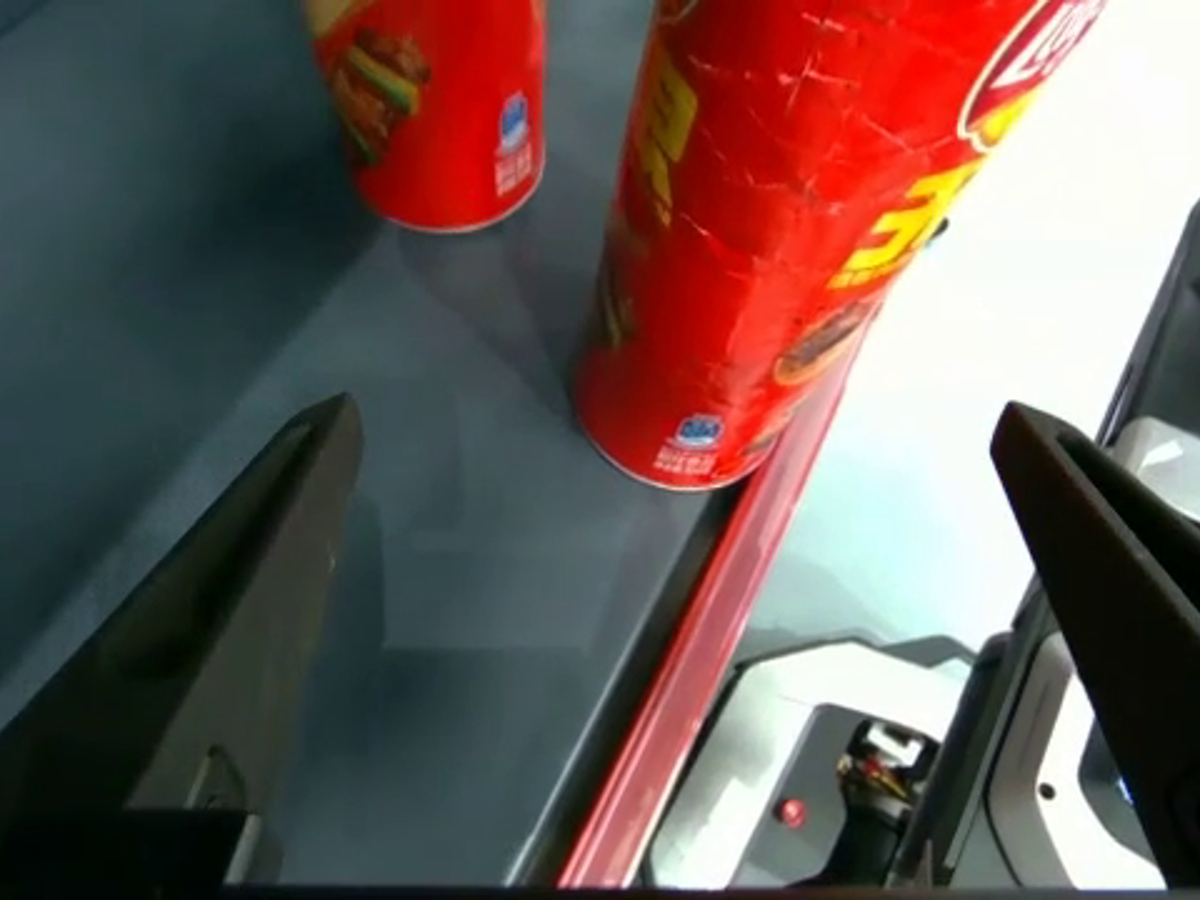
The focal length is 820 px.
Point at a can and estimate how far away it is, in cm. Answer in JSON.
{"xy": [431, 63], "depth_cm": 21.3}
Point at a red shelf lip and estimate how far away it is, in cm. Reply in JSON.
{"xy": [608, 848], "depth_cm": 21.2}
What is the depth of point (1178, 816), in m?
0.088
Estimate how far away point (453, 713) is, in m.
0.218
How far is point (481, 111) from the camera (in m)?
0.233
